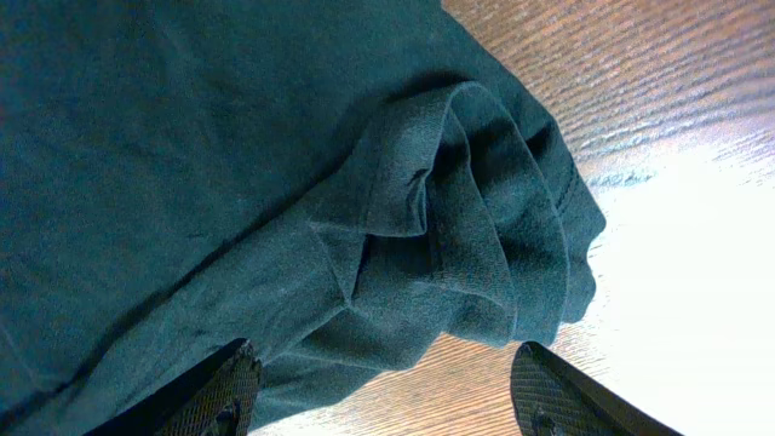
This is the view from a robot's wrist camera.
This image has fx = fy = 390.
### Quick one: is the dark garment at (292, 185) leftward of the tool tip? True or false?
True.

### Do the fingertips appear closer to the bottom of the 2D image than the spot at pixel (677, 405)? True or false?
False.

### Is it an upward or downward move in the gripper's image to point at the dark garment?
Up.

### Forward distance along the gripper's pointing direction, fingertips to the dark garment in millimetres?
Approximately 89 mm.

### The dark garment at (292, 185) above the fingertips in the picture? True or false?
True.

